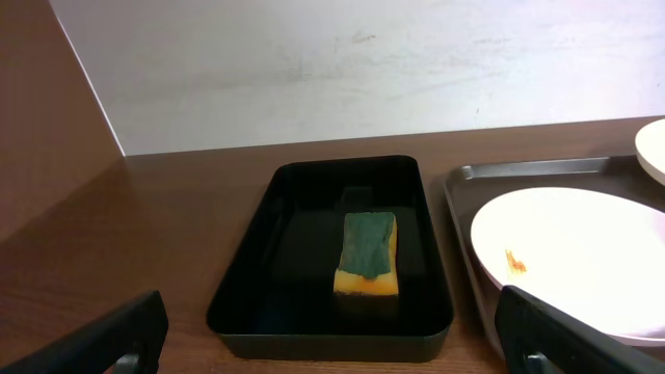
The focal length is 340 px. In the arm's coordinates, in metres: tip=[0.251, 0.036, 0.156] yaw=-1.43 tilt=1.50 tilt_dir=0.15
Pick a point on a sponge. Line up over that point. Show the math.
Sponge: at (369, 255)
Spot straight below the gripper: below the picture
Error right in the picture ≈ 0.017 m
Error up in the picture ≈ 0.171 m
Picture right, in the arm's axes = (cos(yaw), sin(yaw)) = (cos(-1.43), sin(-1.43)) = (0.140, -0.990)
Picture up, in the arm's axes = (-sin(yaw), cos(yaw)) = (0.990, 0.140)
Move = error right × picture right + error up × picture up = 0.017 × (0.140, -0.990) + 0.171 × (0.990, 0.140) = (0.172, 0.007) m
Goal = tip + move = (0.251, 0.036) + (0.172, 0.007) = (0.423, 0.043) m
Length of the move = √(0.172² + 0.007²) = 0.172 m
Lined up before the move (within 0.02 m)? 0.172 ≥ 0.02, so no
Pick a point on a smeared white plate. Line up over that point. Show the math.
Smeared white plate: at (572, 255)
Spot straight below the gripper: below the picture
Error right in the picture ≈ 0.206 m
Error up in the picture ≈ 0.174 m
Picture right, in the arm's axes = (cos(yaw), sin(yaw)) = (cos(-1.43), sin(-1.43)) = (0.140, -0.990)
Picture up, in the arm's axes = (-sin(yaw), cos(yaw)) = (0.990, 0.140)
Move = error right × picture right + error up × picture up = 0.206 × (0.140, -0.990) + 0.174 × (0.990, 0.140) = (0.201, -0.180) m
Goal = tip + move = (0.251, 0.036) + (0.201, -0.180) = (0.452, -0.144) m
Length of the move = √(0.201² + (-0.180)²) = 0.270 m
Lined up before the move (within 0.02 m)? 0.270 ≥ 0.02, so no
